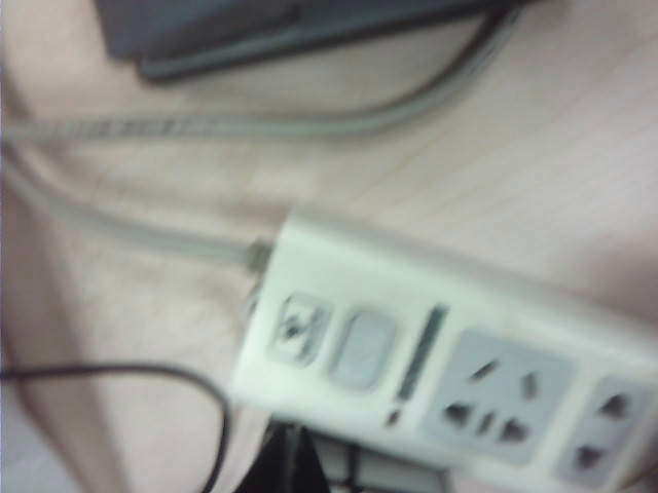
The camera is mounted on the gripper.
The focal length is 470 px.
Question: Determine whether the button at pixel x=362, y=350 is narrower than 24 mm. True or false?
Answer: true

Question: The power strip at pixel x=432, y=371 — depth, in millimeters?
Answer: It's about 129 mm away.

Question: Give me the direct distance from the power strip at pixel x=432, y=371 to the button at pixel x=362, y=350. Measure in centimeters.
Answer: ~2 cm

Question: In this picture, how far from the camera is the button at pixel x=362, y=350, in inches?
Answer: 5 in.

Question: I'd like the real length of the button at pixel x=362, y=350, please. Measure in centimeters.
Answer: Probably 2 cm.

